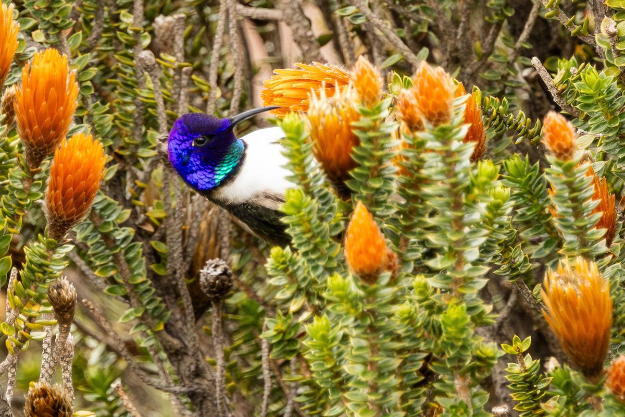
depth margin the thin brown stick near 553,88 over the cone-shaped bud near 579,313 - 3.8in
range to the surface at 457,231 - 13.6in
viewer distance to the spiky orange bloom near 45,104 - 15.3in
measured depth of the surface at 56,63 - 15.3in
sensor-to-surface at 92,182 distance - 15.4in
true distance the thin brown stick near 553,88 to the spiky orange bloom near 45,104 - 8.3in
